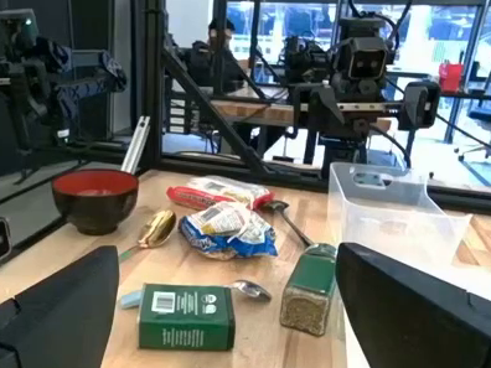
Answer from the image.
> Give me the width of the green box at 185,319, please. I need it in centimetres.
about 7.9 centimeters
